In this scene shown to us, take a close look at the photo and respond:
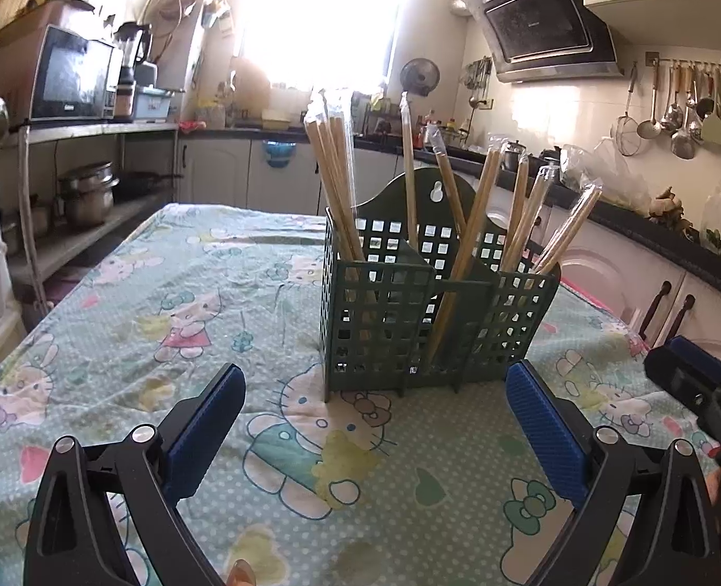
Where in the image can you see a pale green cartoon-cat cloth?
(163, 314)

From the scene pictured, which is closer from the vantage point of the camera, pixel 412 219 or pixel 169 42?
pixel 412 219

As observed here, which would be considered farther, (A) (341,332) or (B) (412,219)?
(B) (412,219)

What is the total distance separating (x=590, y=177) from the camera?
22.00 inches

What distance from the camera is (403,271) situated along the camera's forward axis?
193mm

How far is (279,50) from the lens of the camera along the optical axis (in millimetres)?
1775

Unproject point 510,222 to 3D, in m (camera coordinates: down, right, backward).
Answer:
(-0.065, 0.139, -0.271)

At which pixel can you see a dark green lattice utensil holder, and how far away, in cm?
(424, 314), 21.3 cm

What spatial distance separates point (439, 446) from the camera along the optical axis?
19.6cm

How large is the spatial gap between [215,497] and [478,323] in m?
0.209

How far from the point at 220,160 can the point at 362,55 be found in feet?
4.377

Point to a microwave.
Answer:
(74, 79)

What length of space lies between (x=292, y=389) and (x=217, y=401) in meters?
0.148

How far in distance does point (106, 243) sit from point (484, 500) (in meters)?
1.395

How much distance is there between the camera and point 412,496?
6.26 inches

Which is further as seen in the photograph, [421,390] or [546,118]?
[546,118]

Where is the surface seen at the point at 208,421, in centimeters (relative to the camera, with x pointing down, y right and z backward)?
(3.7, -4.3, -8.0)

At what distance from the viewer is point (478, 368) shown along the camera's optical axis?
25.3cm

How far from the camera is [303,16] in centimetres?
168.2

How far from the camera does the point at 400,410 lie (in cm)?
22.5
